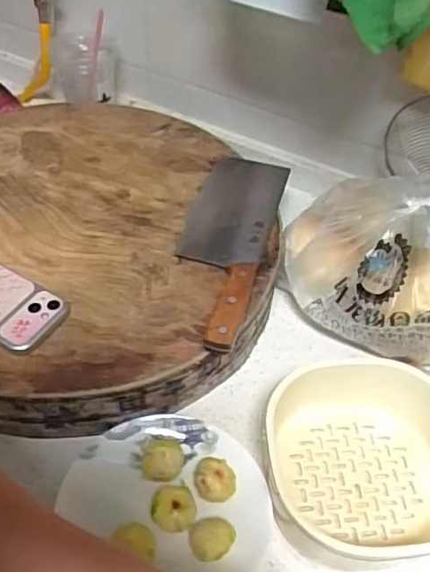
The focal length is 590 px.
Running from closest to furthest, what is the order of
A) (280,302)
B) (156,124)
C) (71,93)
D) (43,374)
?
(43,374) → (280,302) → (156,124) → (71,93)

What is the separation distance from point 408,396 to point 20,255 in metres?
0.427

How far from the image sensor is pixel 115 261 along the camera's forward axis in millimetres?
642

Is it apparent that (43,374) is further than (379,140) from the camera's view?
No

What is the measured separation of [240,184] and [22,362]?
34.0cm

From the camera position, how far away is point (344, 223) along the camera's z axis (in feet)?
2.030

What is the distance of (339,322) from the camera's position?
0.612 metres

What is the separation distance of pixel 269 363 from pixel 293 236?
14.6 cm

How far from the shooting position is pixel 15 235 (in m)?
0.663

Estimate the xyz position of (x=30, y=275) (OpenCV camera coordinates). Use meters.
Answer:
(-0.196, -0.010, 0.624)

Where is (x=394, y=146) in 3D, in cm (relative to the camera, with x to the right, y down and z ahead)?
(22.1, -17.2, 73.8)

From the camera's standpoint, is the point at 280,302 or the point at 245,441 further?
the point at 280,302

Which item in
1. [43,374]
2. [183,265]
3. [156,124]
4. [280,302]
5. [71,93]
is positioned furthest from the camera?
[71,93]

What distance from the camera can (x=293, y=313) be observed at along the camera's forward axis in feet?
2.296

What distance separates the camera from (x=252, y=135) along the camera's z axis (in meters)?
0.869

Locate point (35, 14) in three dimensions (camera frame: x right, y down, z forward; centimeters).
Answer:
(-26.4, -39.7, 87.7)

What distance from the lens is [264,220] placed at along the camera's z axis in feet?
2.235

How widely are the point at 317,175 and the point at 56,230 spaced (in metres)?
0.363

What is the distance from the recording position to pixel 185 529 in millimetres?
510

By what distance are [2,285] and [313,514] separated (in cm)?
37.8

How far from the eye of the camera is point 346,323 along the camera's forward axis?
604 mm

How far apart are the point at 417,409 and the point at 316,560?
0.166m

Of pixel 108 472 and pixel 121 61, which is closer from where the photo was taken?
pixel 108 472
